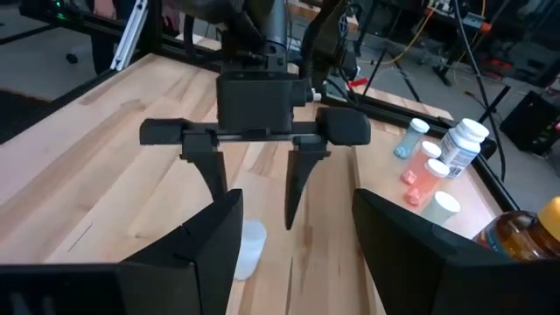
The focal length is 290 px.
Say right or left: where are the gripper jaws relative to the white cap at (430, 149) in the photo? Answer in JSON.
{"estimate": "left"}

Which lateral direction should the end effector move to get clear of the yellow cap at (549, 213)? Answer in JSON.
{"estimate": "left"}

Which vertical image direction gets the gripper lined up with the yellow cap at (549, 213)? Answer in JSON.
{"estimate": "down"}

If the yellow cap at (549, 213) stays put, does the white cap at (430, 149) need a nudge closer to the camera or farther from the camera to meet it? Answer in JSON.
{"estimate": "closer"}

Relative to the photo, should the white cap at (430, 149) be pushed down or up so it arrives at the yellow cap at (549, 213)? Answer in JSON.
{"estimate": "down"}

